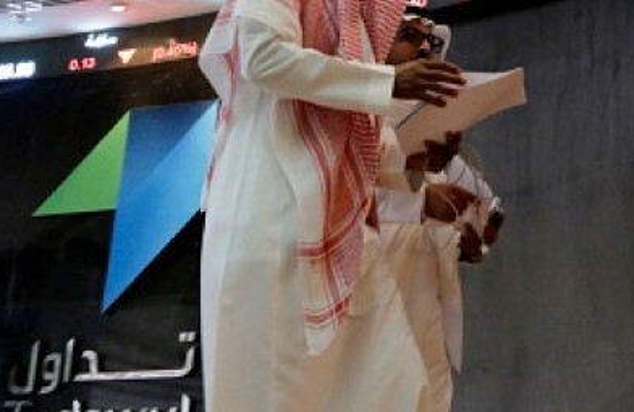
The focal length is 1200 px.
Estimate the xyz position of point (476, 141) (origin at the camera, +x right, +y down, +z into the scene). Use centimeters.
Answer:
(72, -29, 541)

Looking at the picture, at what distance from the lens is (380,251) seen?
203 centimetres

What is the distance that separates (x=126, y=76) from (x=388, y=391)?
16.7 ft

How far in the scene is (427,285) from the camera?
2.19 metres

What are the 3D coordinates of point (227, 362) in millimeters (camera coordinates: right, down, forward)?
(-134, 233, 1805)

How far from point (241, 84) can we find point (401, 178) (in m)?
0.43

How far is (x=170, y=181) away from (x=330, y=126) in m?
4.47

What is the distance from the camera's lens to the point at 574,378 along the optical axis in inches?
188

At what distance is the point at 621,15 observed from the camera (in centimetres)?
515

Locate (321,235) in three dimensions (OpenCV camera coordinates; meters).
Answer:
(0.01, 0.04, 1.84)

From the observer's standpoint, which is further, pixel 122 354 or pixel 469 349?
pixel 122 354

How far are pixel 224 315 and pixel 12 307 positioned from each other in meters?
4.95

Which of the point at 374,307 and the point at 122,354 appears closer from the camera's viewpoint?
the point at 374,307

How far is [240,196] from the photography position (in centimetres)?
188

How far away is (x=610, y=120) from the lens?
5015 millimetres

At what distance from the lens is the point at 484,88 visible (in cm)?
224

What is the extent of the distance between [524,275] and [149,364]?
2.04 metres

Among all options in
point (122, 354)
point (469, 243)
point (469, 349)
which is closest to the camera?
point (469, 243)

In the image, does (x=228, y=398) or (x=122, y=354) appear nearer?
(x=228, y=398)

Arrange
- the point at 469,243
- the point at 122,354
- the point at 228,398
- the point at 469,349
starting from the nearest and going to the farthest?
the point at 228,398
the point at 469,243
the point at 469,349
the point at 122,354

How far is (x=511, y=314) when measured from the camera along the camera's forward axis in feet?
16.5

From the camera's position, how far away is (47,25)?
274 inches

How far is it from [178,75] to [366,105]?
15.9ft
